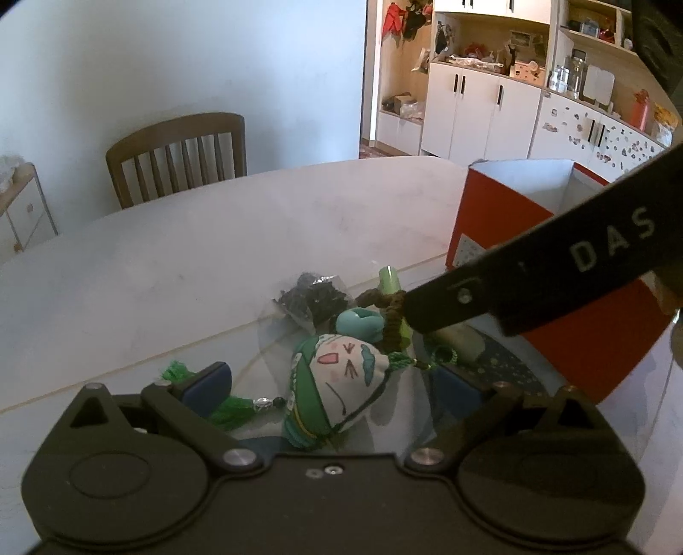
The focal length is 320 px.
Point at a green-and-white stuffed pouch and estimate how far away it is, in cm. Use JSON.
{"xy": [340, 374], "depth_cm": 16.4}
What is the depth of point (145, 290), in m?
0.273
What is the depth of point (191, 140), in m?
0.864
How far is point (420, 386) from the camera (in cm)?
21.0
